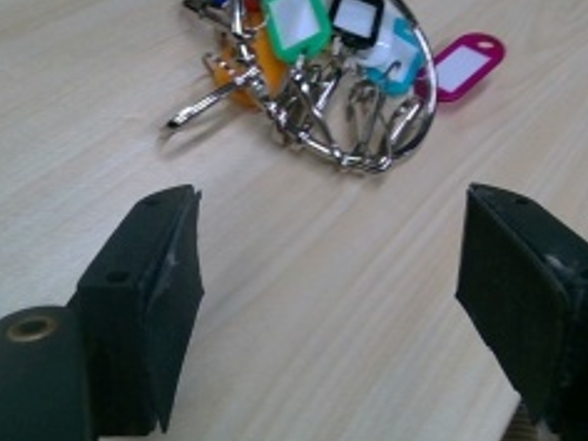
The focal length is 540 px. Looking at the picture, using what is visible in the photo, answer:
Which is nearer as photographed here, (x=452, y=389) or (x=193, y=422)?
(x=193, y=422)

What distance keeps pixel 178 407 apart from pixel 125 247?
0.070 meters

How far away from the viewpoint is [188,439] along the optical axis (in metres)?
0.134

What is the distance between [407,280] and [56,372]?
0.437 ft

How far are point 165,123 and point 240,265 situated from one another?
5.0 centimetres

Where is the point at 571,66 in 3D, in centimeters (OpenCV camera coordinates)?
(14.0, -7.8, 27.1)

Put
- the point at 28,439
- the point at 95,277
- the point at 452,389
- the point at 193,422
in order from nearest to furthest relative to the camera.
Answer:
the point at 28,439, the point at 95,277, the point at 193,422, the point at 452,389

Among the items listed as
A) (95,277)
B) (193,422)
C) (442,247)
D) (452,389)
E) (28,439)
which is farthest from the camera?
(442,247)

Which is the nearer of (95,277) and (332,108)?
(95,277)

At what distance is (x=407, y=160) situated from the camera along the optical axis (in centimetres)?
20.0

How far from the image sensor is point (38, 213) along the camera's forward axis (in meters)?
0.142

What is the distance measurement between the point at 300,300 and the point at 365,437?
4.1cm

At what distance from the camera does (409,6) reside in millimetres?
242

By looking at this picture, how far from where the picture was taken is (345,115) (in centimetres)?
19.9

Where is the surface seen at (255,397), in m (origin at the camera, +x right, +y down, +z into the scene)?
(-0.010, 0.046, 0.144)

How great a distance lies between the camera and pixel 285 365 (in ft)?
0.494

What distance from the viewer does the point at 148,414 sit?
7.5 cm

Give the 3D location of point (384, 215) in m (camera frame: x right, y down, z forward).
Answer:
(0.031, -0.002, 0.185)

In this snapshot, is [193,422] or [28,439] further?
[193,422]

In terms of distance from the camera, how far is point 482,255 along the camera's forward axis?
0.094m

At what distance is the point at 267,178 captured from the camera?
0.571 ft

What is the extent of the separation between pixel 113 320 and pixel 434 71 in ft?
0.587

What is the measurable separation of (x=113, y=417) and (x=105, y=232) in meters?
0.081
